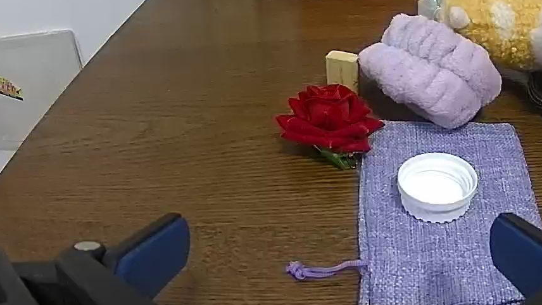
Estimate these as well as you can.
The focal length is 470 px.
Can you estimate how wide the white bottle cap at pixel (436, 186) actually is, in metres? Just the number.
0.04

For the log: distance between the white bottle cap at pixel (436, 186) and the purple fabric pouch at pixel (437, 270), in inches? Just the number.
2

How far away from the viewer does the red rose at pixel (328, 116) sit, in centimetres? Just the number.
27

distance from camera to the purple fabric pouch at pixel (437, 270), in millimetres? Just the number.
202

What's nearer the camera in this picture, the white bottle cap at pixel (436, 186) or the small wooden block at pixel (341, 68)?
white bottle cap

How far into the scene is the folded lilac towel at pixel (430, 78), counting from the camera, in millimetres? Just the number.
279

